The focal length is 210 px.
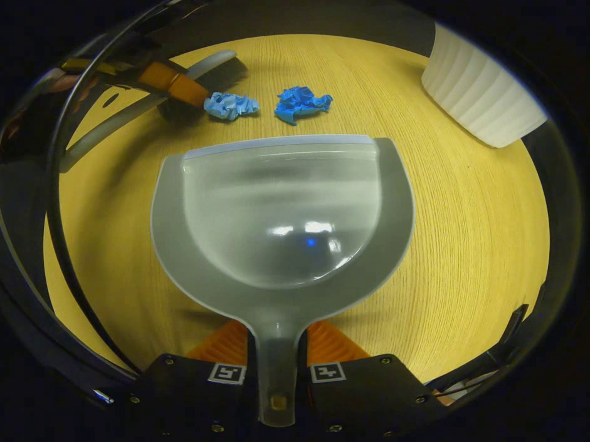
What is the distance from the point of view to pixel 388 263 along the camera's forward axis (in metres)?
0.117

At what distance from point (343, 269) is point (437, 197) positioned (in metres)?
0.117

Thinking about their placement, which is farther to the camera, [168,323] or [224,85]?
[224,85]

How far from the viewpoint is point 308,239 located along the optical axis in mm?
142

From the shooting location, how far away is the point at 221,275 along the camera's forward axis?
135mm

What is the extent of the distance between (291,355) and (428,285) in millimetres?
128

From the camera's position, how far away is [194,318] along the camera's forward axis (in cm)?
13.2

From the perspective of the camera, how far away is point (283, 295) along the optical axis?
0.130 m

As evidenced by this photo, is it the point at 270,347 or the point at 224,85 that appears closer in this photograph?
the point at 270,347

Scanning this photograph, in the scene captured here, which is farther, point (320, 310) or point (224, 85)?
point (224, 85)

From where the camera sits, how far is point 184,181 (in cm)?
14.8

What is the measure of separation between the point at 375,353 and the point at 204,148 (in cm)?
25.0

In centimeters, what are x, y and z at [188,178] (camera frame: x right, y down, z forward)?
(-8.9, -4.2, 14.9)

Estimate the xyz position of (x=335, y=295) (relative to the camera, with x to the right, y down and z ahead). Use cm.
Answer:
(2.7, 5.4, 12.0)

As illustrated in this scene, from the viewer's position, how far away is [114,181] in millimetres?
156

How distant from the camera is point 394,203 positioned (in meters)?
0.134

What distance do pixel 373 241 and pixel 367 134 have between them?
110mm

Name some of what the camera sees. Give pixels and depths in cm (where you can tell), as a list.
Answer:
- dustpan (281,215): 14.4 cm
- pale yellow wood-grain desktop (476,246)
- bin (479,96)
